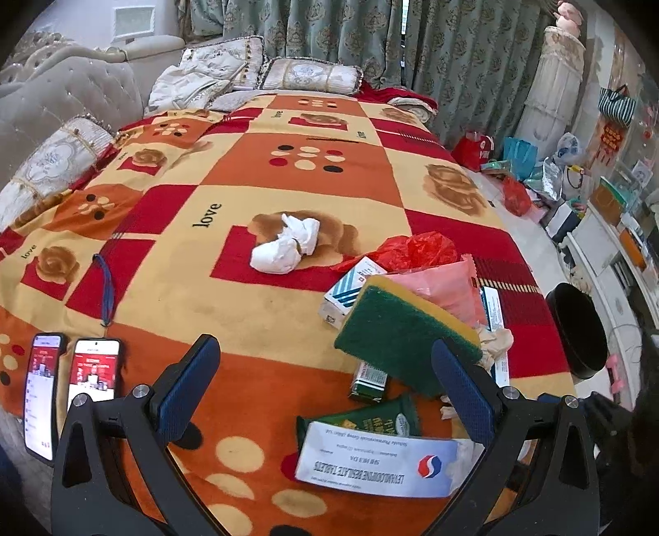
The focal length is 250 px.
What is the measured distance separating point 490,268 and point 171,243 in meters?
0.436

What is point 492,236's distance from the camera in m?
0.365

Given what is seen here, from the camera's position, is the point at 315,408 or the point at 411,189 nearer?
the point at 315,408

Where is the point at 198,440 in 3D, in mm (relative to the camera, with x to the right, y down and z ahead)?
(-101, 135, 149)

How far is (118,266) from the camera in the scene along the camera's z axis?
0.807ft

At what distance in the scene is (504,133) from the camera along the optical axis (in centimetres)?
169.6

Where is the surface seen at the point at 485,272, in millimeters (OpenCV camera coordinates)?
(221, 4, 304)

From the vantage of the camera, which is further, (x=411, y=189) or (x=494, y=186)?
(x=494, y=186)

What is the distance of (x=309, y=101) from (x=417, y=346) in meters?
0.934

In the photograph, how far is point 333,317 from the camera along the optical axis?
0.738 feet

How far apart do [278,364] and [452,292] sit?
0.502 feet

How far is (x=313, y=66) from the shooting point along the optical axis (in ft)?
4.181

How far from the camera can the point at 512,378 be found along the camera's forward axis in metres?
0.205

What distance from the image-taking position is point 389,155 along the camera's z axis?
51.2 centimetres

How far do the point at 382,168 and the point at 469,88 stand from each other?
79.53 inches

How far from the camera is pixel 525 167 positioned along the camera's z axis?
152.2 cm

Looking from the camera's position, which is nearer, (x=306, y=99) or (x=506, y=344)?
(x=506, y=344)
